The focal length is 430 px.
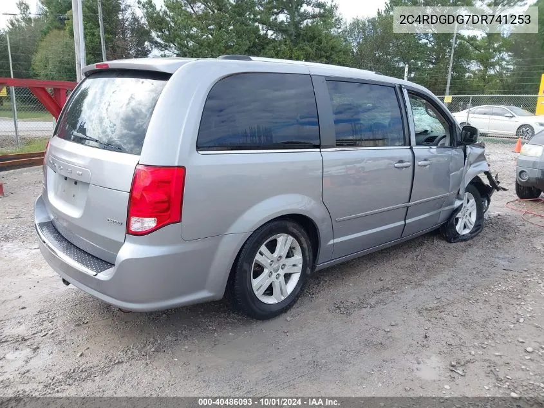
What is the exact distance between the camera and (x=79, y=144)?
2.93 m

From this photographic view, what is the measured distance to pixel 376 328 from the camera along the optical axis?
10.4 feet

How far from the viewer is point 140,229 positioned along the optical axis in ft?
8.13

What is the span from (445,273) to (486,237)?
4.83 ft

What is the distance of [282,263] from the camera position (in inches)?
126

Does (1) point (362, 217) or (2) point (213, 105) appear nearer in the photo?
(2) point (213, 105)

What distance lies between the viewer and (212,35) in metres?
30.9

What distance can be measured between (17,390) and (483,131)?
1904 centimetres

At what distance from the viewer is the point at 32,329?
3.03 m

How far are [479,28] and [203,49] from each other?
978 inches

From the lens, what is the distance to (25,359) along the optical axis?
2.70 m

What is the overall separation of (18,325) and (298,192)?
2.20 metres

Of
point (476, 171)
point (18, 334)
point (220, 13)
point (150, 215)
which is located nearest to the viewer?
point (150, 215)

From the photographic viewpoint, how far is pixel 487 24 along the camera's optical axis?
37750 mm

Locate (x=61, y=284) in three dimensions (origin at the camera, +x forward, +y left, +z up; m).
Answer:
(3.73, 1.82, -0.69)

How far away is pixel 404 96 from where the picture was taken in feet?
13.4

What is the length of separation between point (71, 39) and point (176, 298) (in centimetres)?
4049

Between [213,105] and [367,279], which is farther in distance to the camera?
[367,279]

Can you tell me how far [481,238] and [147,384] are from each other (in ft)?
14.1

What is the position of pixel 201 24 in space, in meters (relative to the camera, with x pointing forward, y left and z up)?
(30.75, 5.04, 12.78)

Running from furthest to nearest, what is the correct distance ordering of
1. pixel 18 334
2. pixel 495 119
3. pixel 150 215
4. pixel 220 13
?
pixel 220 13 → pixel 495 119 → pixel 18 334 → pixel 150 215

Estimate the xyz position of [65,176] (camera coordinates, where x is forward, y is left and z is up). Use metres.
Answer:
(2.94, 1.41, 0.19)

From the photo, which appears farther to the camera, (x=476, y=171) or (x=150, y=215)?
(x=476, y=171)
